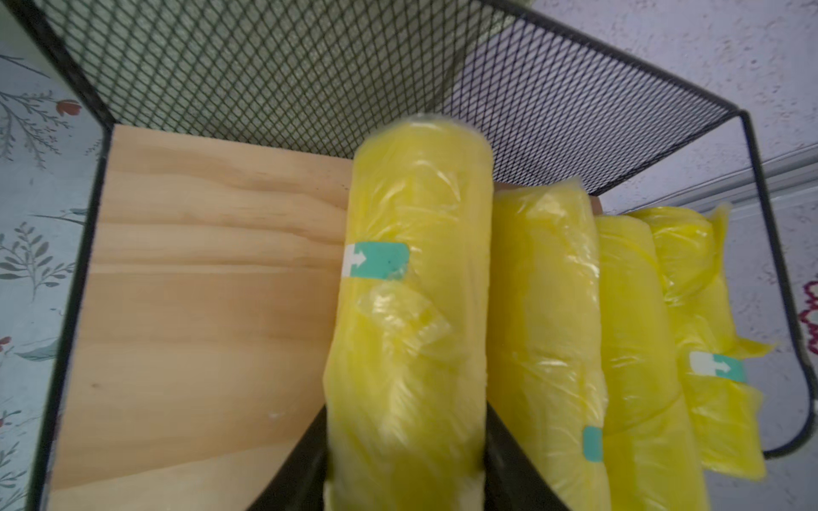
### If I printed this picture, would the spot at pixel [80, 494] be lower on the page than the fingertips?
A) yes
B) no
A) yes

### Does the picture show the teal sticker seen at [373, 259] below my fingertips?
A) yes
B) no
B) no

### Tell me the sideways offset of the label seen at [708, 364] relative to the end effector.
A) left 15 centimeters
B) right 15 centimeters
B) right 15 centimeters

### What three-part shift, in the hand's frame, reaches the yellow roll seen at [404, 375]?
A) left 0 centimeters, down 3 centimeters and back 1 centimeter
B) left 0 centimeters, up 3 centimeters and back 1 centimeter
B) left 0 centimeters, up 3 centimeters and back 1 centimeter

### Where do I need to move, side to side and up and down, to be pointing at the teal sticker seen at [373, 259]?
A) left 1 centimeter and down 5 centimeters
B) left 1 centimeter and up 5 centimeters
B) left 1 centimeter and up 5 centimeters

